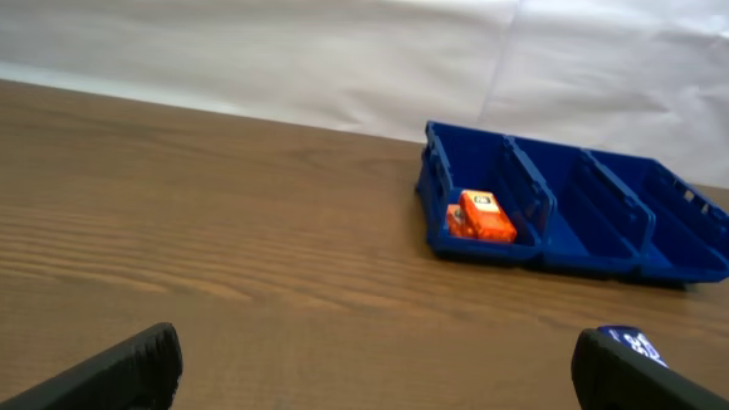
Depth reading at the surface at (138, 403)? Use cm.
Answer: 8.8
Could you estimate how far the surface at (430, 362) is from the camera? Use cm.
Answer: 29.4
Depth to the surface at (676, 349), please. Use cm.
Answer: 34.6
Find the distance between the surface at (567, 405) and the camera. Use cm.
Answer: 28.3
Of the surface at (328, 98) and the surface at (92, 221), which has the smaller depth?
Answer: surface at (92, 221)
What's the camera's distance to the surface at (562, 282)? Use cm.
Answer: 39.6
